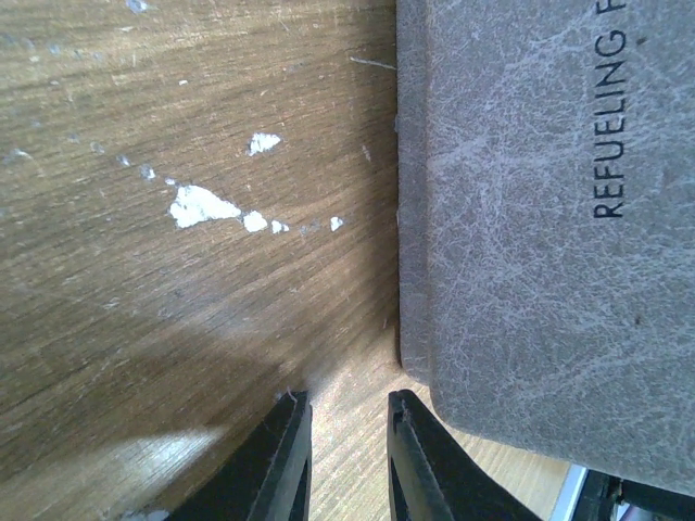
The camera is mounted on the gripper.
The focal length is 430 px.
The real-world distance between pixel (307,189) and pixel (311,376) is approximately 0.043 m.
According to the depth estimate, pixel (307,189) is 0.095 m from the camera.
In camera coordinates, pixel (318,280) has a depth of 0.100 m.
